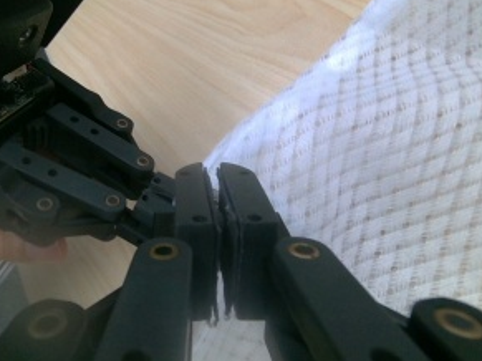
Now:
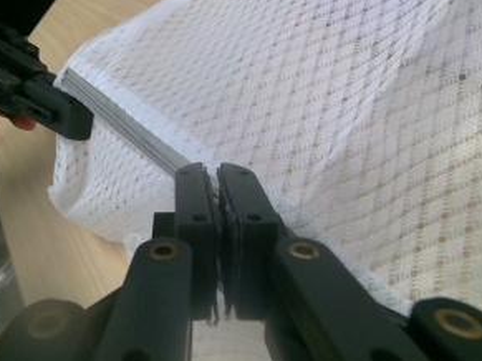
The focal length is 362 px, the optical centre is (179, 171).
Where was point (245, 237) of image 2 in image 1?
on the gripper
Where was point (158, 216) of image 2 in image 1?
on the gripper
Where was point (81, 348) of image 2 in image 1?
on the gripper
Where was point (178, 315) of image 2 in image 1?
on the gripper
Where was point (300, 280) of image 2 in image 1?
on the gripper
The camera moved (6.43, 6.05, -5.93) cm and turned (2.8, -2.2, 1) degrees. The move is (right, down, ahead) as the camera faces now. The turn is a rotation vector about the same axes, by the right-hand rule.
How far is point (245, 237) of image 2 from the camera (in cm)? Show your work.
Match in image 1: it moves with the camera, so can't triangulate
Depth by eye ~ 7.3 cm
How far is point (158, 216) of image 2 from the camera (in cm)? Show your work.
Match in image 1: it moves with the camera, so can't triangulate
Depth by eye ~ 8.9 cm
